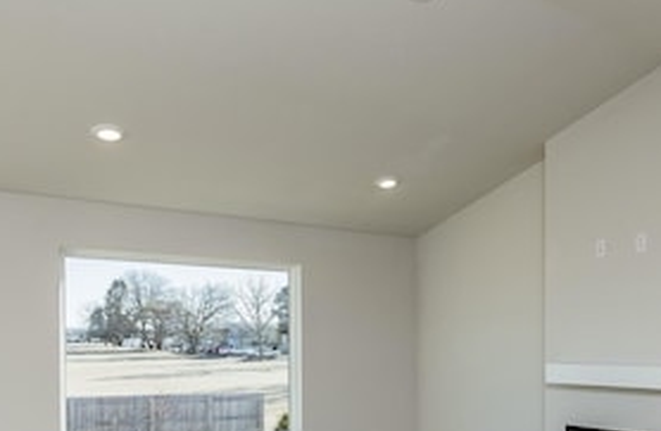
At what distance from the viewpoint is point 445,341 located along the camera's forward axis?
635 centimetres

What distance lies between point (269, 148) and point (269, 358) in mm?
2070

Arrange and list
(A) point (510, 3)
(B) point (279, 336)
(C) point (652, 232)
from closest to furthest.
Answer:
(A) point (510, 3) → (C) point (652, 232) → (B) point (279, 336)

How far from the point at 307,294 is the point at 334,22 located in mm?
2998

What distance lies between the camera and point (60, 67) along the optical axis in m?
3.88

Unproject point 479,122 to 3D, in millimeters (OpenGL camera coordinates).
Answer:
(962, 587, -4800)

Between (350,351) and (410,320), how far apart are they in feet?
2.25

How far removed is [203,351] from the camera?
5986 millimetres

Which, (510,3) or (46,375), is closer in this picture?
(510,3)

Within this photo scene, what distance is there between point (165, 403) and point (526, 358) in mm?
2733

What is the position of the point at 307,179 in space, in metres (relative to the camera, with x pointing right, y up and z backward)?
(-0.13, 0.23, -5.38)

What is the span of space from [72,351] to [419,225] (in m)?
2.88

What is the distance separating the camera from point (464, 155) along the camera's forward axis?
207 inches

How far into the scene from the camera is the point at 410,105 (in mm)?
4502

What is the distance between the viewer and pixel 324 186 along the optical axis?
5.52 metres

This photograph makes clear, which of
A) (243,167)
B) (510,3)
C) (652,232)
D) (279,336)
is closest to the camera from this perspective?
(510,3)

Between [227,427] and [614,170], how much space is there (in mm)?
3530

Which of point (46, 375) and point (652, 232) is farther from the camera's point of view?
point (46, 375)

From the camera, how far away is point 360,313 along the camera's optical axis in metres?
6.45

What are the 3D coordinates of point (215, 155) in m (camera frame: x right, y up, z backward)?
(-0.68, 0.34, -4.92)

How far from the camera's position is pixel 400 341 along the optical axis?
6.63 meters

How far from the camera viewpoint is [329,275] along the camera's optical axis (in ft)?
20.9

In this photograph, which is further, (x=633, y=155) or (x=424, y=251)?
(x=424, y=251)
